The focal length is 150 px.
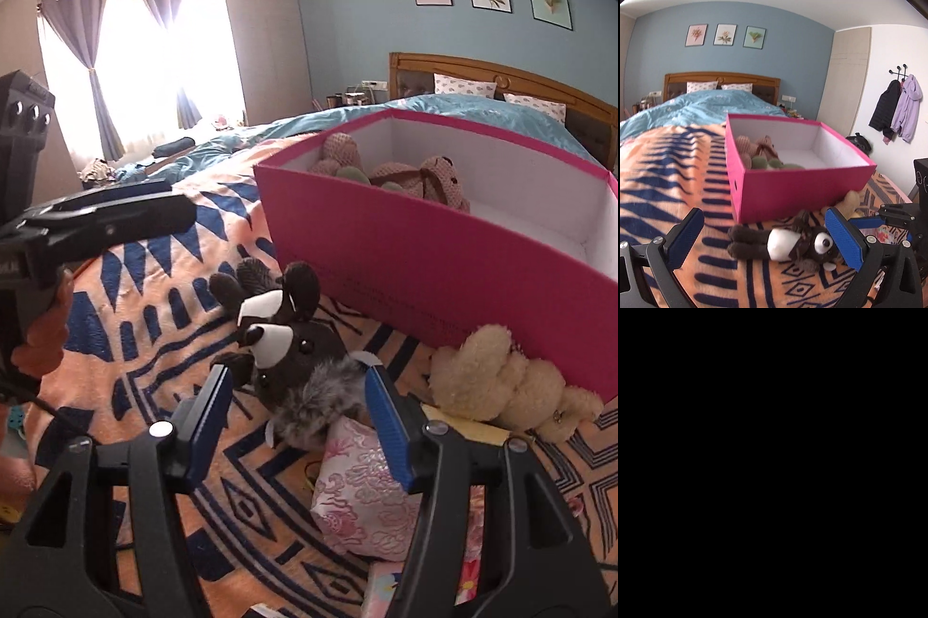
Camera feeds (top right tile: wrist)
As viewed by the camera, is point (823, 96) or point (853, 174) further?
point (823, 96)

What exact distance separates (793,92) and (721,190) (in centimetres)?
232.5

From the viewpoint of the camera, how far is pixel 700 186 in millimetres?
252

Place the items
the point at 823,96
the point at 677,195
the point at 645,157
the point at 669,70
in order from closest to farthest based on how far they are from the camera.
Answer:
1. the point at 677,195
2. the point at 645,157
3. the point at 669,70
4. the point at 823,96

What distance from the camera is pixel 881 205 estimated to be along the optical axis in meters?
0.18

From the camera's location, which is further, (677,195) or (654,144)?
(654,144)

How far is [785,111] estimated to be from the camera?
7.590 ft

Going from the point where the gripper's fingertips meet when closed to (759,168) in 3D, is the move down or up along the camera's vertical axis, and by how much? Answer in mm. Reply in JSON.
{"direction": "up", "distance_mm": 23}

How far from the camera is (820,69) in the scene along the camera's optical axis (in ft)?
7.05

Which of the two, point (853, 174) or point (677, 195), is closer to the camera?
point (677, 195)

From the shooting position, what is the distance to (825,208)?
26.1 cm

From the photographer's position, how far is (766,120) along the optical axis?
0.39m

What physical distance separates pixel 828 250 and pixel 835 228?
8.9cm

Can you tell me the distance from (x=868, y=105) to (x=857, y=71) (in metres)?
0.56

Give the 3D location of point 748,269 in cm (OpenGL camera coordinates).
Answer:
(-3.1, -14.7, -14.3)

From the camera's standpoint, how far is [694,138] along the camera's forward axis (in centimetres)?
40.7

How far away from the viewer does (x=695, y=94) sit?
4.980 ft

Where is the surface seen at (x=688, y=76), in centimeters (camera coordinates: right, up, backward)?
(-120.4, 115.5, -163.4)

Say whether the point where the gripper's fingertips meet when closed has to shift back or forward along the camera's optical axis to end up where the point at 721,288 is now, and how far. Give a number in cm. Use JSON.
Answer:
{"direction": "back", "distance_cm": 1.8}

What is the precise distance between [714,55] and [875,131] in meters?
2.40

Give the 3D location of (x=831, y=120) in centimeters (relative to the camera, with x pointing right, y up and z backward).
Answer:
(93.8, 55.4, -222.0)

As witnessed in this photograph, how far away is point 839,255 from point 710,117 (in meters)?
1.04

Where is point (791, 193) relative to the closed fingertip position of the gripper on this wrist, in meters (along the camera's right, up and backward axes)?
(0.032, -0.009, -0.074)

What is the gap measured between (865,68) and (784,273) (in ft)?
7.42

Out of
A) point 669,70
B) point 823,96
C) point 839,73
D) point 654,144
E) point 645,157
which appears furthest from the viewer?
point 823,96

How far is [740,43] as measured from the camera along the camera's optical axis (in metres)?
1.67

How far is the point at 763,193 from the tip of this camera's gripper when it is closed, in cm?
5.6
